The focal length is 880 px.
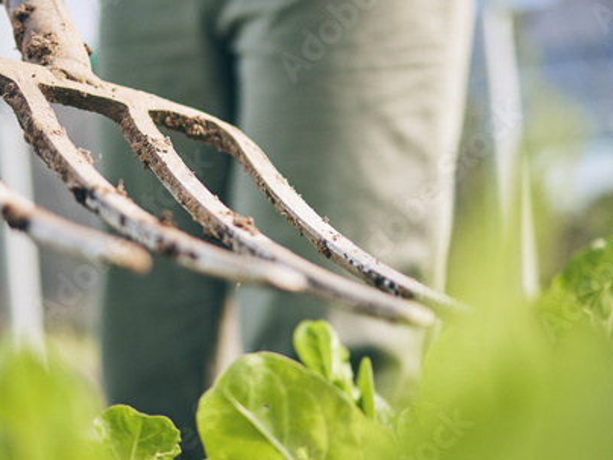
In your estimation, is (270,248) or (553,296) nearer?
(270,248)

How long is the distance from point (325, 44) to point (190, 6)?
16cm

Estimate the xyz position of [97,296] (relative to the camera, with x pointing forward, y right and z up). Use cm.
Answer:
(93, -23, -7)

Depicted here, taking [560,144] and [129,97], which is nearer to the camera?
[129,97]

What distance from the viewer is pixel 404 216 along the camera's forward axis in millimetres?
856

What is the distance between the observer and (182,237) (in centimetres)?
22

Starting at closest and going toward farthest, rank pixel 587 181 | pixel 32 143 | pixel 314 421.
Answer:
pixel 314 421 < pixel 32 143 < pixel 587 181

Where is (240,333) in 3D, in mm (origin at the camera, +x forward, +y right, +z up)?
(905, -69, -107)

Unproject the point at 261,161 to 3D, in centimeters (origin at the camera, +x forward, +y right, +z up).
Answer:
(37, -2, 3)

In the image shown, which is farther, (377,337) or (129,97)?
(377,337)

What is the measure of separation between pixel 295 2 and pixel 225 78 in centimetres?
12

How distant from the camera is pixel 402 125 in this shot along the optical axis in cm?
86

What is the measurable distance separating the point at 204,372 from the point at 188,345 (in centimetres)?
3

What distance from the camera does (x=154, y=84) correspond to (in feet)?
2.94

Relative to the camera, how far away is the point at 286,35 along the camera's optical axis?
33.2 inches

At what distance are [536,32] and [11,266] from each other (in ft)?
8.13

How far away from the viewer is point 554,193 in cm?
47

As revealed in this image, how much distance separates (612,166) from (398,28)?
2.85 m

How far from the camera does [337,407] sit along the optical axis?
0.24 m

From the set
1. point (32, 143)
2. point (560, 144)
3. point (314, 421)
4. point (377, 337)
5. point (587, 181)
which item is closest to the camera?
point (314, 421)

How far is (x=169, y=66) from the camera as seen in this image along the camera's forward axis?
900mm

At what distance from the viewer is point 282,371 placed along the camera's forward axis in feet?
0.78

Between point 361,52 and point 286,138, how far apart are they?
0.11 m
